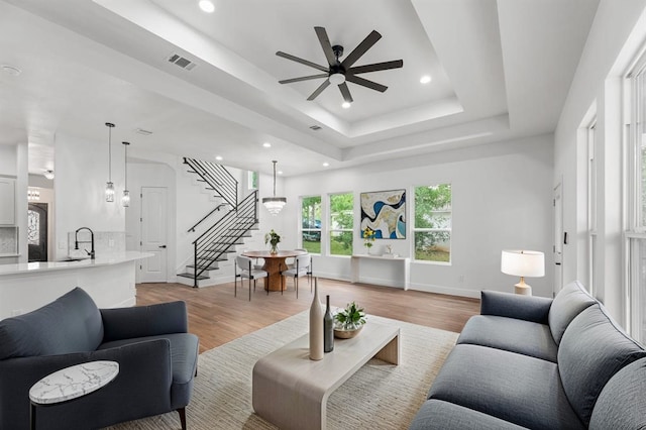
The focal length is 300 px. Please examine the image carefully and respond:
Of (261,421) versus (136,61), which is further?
(136,61)

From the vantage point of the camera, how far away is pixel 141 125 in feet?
14.0

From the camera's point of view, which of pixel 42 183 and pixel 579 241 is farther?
pixel 42 183

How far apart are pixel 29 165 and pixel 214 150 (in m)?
4.33

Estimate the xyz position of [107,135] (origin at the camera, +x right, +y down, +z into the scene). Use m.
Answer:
(-3.43, -1.26, 4.70)

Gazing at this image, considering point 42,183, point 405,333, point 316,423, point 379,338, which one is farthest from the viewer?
point 42,183

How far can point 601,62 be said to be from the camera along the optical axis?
6.84 feet

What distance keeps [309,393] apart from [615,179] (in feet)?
7.92

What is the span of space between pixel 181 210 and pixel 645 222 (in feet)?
25.0

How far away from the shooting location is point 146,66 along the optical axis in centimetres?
307

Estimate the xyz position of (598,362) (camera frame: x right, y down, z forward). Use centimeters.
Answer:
(123, 66, 132)

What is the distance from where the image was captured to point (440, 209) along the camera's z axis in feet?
19.4

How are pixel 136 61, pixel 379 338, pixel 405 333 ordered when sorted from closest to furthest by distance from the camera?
pixel 379 338 → pixel 136 61 → pixel 405 333

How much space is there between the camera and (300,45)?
3148 mm

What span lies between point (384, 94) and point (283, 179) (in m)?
4.81

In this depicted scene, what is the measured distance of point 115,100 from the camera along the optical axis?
3443mm

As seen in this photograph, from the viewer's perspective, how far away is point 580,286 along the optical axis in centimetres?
236

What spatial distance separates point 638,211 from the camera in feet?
5.98

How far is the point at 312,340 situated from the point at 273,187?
6.65m

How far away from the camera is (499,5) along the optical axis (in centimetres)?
208

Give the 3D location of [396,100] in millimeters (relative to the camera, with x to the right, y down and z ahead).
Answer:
(1119, -1752, 4512)

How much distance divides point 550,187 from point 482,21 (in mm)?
3428

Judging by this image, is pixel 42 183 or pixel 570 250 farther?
pixel 42 183
